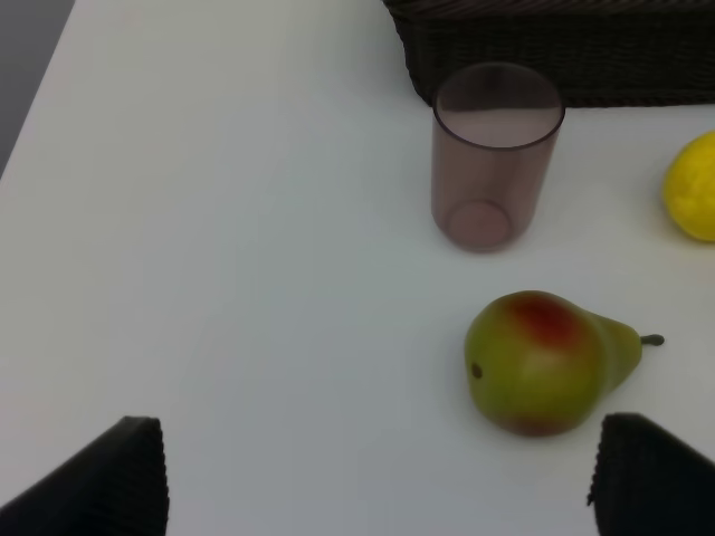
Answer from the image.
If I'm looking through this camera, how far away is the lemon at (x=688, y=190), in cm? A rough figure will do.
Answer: 35 cm.
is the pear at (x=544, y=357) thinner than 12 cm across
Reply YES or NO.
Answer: YES.
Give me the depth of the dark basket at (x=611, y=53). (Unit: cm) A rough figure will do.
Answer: 38 cm.
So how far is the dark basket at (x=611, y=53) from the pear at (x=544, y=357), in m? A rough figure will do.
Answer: 0.20 m.
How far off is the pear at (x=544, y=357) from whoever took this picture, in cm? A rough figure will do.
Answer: 28 cm.
